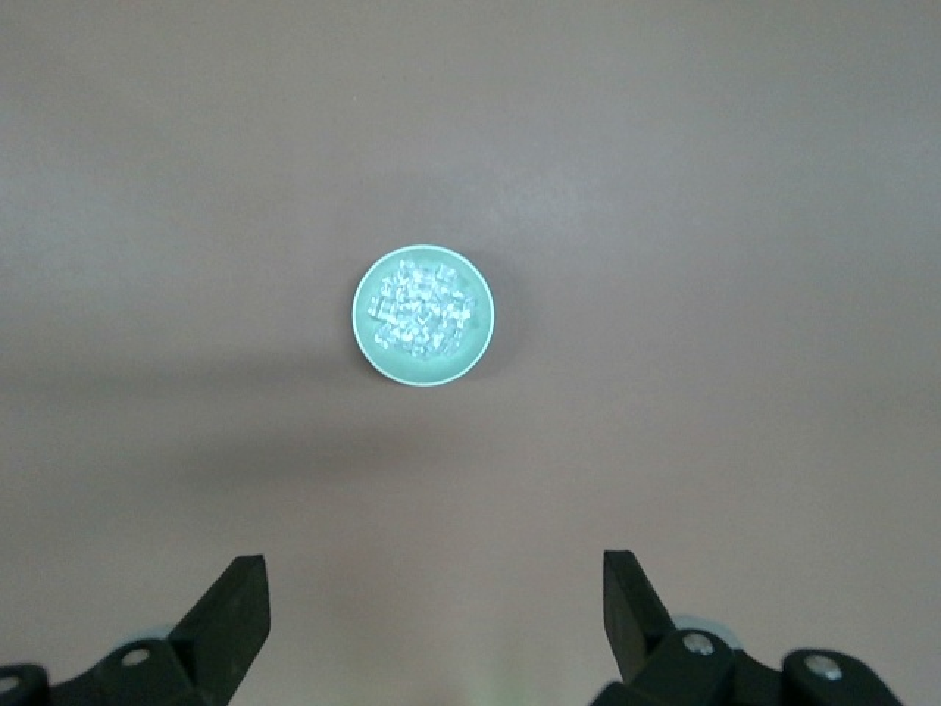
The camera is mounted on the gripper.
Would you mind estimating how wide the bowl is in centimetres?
13.7 cm
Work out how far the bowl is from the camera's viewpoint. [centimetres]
55.2 cm
